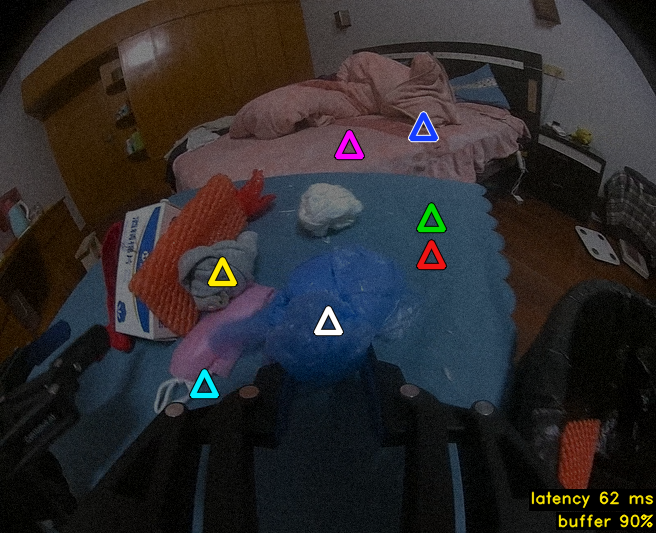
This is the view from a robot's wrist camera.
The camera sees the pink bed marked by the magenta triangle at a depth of 0.634 metres.
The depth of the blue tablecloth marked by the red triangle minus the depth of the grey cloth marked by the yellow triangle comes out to 0.041 metres.
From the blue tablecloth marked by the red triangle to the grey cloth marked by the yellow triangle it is 0.159 metres.
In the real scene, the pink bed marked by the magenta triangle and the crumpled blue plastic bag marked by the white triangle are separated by 0.666 metres, point to point.
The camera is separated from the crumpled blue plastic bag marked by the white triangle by 0.103 metres.
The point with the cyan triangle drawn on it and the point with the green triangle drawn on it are 0.242 metres apart.
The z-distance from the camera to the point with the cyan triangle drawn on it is 0.139 metres.
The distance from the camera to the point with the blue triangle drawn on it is 0.756 metres.
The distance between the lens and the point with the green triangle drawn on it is 0.231 metres.
